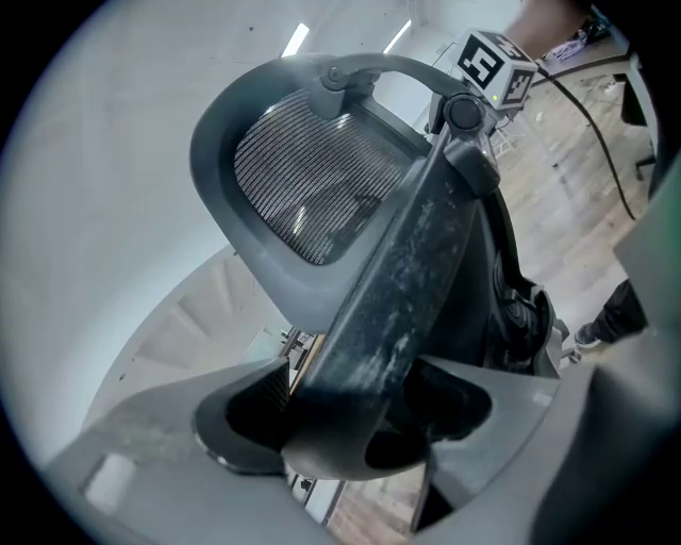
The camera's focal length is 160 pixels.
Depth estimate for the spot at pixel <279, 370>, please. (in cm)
8.6
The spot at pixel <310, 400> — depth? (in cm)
7.8
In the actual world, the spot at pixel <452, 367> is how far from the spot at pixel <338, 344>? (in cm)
6.5
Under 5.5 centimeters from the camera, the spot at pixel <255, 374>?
no
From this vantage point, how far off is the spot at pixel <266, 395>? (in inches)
2.8
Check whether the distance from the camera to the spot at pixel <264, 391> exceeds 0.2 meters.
no
